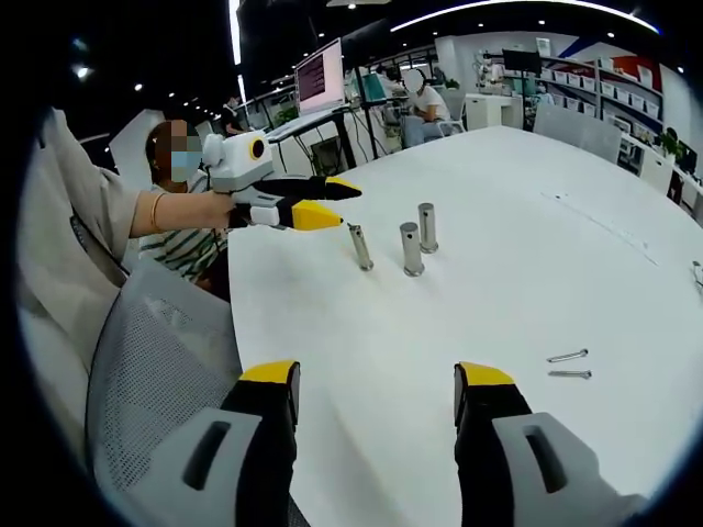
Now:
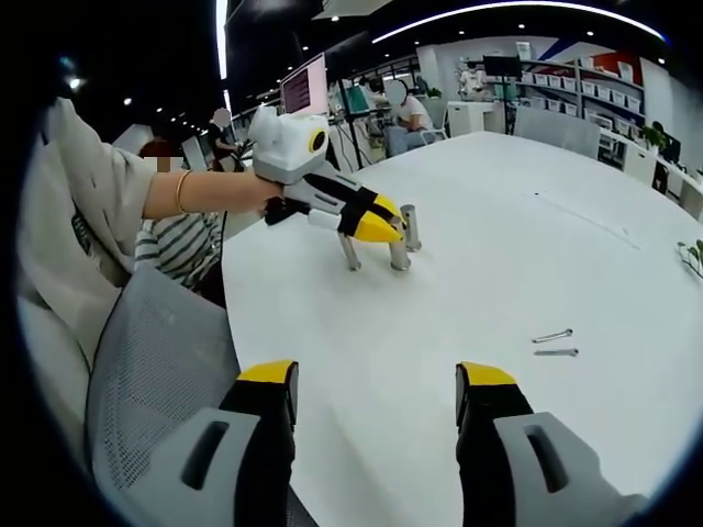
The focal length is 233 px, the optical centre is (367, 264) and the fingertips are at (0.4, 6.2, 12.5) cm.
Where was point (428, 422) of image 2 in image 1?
[429, 423]
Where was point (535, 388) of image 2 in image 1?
[546, 404]
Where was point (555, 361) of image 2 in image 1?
[569, 382]
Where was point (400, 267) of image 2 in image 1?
[413, 269]
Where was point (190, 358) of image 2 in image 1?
[191, 356]
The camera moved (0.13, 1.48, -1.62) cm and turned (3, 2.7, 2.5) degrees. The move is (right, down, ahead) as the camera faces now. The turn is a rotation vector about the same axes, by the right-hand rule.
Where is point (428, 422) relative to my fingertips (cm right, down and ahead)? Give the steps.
In image 1: (429, 423)
Lens distortion: too large to triangulate
Depth by eye ~ 15.3 cm
Right of the camera ~ 5.0 cm
Down from the camera ~ 12.9 cm
From the fingertips = (right, down, depth) - fingertips = (5.0, 12.9, 15.3) - (0.4, 6.2, 12.5) = (4.6, 6.7, 2.8) cm
Between the fingers? no
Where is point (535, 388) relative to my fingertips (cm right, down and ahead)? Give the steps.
In image 1: (546, 404)
Lens distortion: too large to triangulate
Depth by eye ~ 14.2 cm
Right of the camera ~ 14.8 cm
Down from the camera ~ 10.9 cm
From the fingertips = (right, down, depth) - fingertips = (14.8, 10.9, 14.2) - (0.4, 6.2, 12.5) = (14.4, 4.7, 1.7) cm
Between the fingers? no
